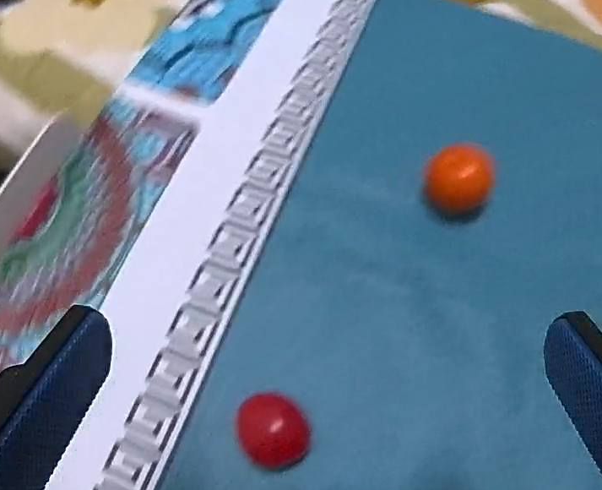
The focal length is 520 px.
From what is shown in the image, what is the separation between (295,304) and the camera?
25.4 cm

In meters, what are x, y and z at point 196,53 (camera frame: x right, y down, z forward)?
(-0.071, -0.125, 0.324)

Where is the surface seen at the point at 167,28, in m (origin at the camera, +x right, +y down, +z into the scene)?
(-0.096, -0.149, 0.333)

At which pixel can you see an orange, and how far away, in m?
(458, 177), 0.256 m

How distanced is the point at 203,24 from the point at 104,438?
0.27 m

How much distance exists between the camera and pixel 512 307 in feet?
0.83

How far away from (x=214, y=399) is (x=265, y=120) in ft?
0.53

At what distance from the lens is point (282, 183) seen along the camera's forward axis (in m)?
0.28

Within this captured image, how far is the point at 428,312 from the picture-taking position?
0.25 meters

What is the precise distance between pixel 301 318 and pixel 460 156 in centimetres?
11.6

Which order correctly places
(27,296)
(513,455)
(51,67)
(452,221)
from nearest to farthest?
(513,455), (27,296), (452,221), (51,67)

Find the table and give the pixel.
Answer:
[419,323]

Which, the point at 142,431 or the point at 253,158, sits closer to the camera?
the point at 142,431

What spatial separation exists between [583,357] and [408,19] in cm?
32.3

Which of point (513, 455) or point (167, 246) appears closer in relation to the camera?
point (513, 455)

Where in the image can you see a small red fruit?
(273, 429)

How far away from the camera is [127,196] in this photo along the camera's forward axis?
27.7cm

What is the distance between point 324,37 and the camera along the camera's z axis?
0.34 meters

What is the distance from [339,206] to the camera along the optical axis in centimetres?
27.9

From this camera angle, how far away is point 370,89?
31.6 centimetres
